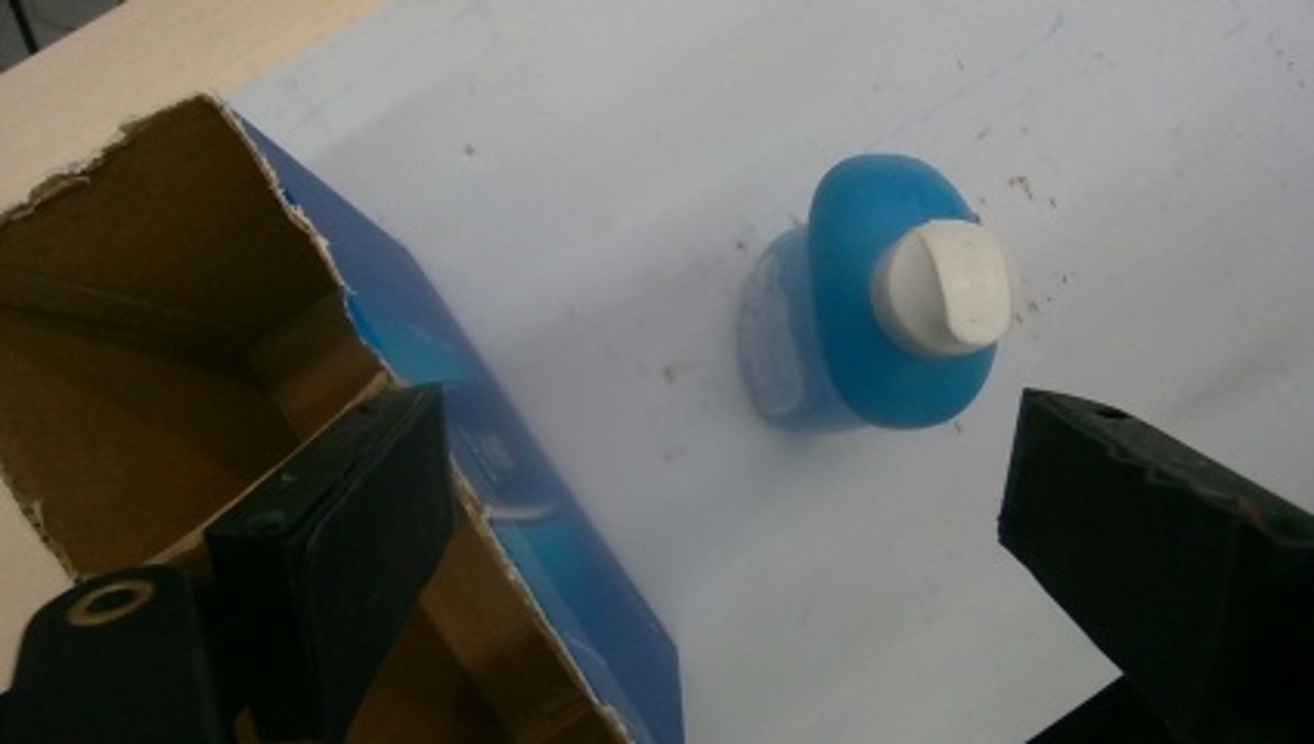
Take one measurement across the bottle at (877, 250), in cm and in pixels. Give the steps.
Physical size ≈ 7.8 cm
Opposite edges: (877, 156), (877, 423)
Apparent size = 423 − 156 = 267 px
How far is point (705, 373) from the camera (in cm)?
34.7
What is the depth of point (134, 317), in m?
0.251
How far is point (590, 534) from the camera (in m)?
0.316
